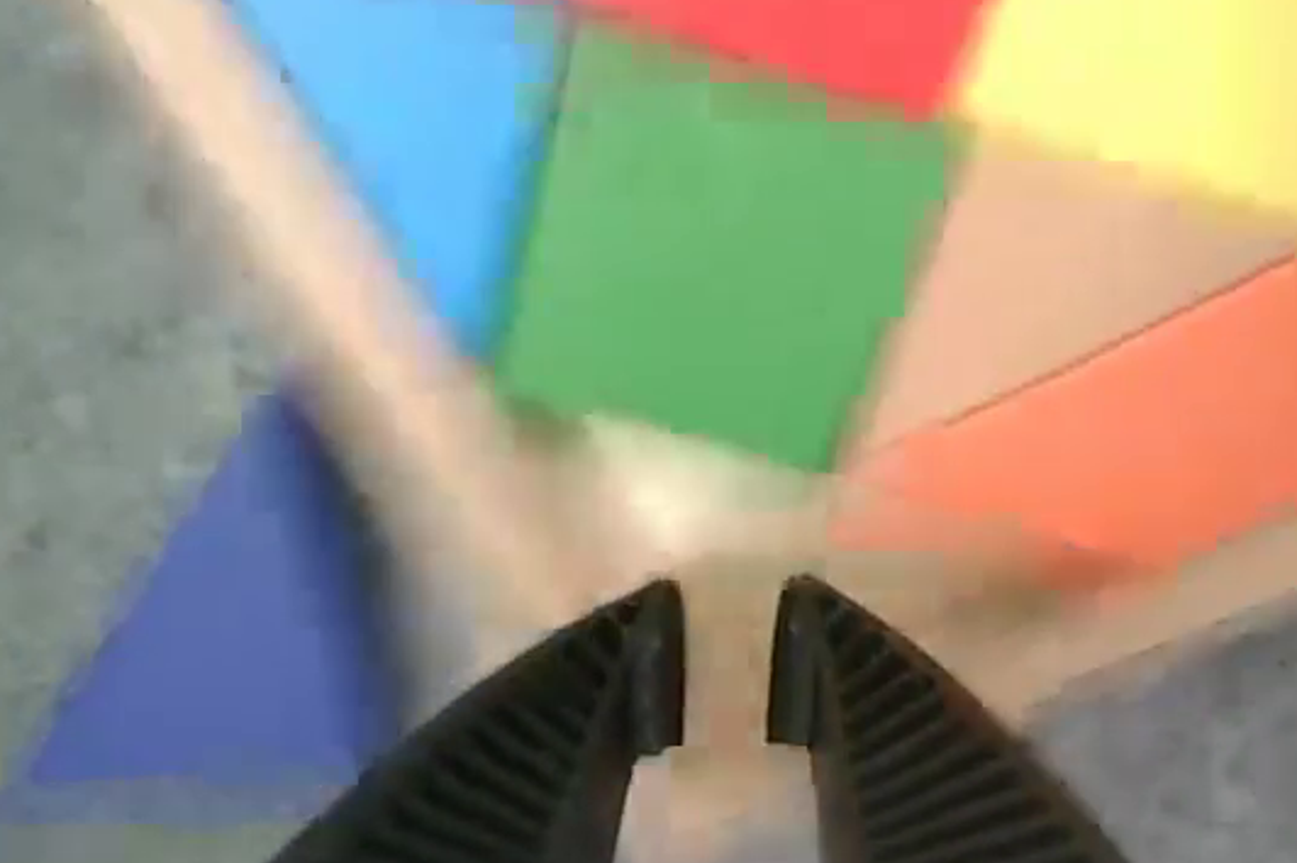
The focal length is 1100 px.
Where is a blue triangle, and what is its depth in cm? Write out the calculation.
Position in the image: (420, 74)
Edges: (316, 129), (512, 0)
Apparent size = √((512 - 316)² + (129 - 0)²) = 235 px
Physical size ≈ 2.3 cm
Depth = focal length · physical size / apparent size = 1100 · 2.3 / 235 = 10.8 cm
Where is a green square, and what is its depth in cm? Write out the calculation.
Position in the image: (735, 220)
Edges: (539, 206), (902, 313)
Apparent size = √((902 - 539)² + (313 - 206)²) = 378 px
Physical size ≈ 3.7 cm
Depth = focal length · physical size / apparent size = 1100 · 3.7 / 378 = 10.8 cm
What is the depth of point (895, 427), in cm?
11.8
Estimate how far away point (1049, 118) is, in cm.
10.0
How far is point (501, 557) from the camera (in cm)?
12.5
